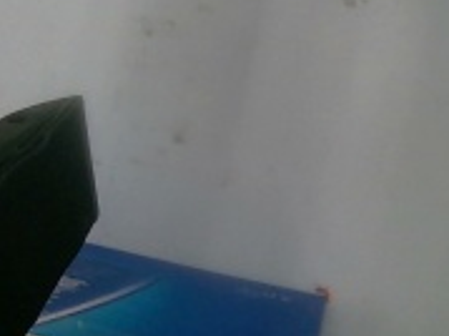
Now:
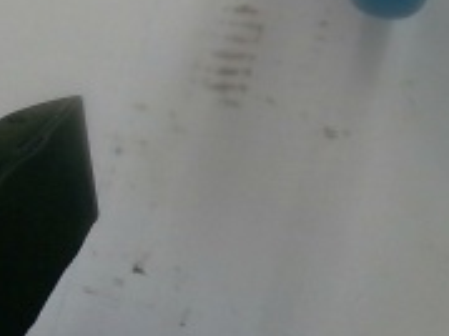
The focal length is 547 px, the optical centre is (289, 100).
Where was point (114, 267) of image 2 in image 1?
[156, 138]
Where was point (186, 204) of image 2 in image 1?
[218, 77]
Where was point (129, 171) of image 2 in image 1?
[160, 51]
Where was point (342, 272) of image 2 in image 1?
[367, 128]
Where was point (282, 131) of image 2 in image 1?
[303, 4]
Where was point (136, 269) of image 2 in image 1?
[177, 139]
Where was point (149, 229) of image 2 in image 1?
[185, 103]
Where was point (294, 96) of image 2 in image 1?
out of view
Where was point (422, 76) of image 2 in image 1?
out of view
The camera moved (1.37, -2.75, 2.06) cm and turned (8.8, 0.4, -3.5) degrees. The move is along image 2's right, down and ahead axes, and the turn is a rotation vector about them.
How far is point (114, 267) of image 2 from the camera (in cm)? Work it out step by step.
In image 1: (156, 138)
Lens distortion: small
Without the rotation = (156, 138) rotated by (-8.8, -0.4, 3.5) degrees = (144, 215)
Disparity in y = 215 - 267 = -52 px
Pixels from centre = 215 - 100 = 115 px
Depth = (focal length * move down - pixels from centre * move ahead) / disparity = (547 * (-2.75) - 115 * 2.06) / (-52) = (-1504.25 - 236.9) / (-52) = -1741.15 / (-52) = 33.5 cm
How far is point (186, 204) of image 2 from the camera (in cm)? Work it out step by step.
In image 1: (218, 77)
Lens distortion: small
Without the rotation = (218, 77) rotated by (-8.8, -0.4, 3.5) degrees = (213, 157)
Disparity in y = 157 - 204 = -47 px
Pixels from centre = 157 - 100 = 57 px
Depth = (focal length * move down - pixels from centre * move ahead) / disparity = (547 * (-2.75) - 57 * 2.06) / (-47) = (-1504.25 - 117.42) / (-47) = -1621.67 / (-47) = 34.5 cm
